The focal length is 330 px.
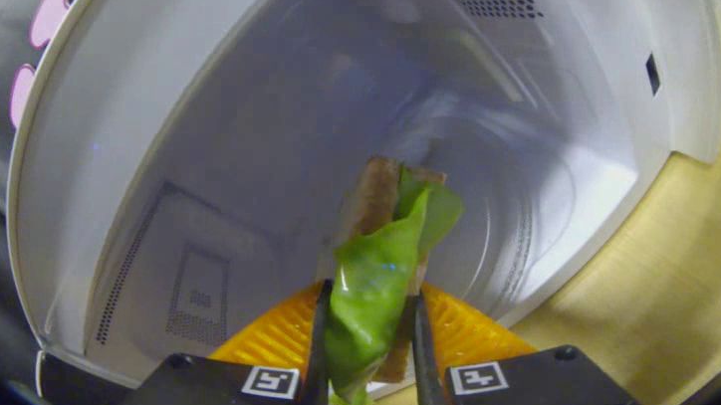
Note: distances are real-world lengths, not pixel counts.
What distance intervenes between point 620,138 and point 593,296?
0.109 meters

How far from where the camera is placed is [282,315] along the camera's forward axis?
0.354ft

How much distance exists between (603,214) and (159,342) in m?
0.274

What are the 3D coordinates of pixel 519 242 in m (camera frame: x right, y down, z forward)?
(0.090, 0.029, 0.166)

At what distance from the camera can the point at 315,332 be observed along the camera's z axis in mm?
99

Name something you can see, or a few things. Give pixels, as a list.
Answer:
- microwave [285, 32]

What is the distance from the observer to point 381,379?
11.5 centimetres

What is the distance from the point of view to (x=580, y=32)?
76mm

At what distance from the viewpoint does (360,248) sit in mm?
111

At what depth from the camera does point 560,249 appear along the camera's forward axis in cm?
14.7

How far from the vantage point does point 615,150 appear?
0.128m

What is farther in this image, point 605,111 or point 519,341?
point 605,111

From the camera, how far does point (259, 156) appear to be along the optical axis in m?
0.327

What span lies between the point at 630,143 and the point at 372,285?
0.143 m

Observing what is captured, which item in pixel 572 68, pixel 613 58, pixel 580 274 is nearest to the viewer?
pixel 613 58

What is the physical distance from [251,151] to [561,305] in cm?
32.1

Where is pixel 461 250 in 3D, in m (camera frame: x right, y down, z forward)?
(0.063, 0.036, 0.194)
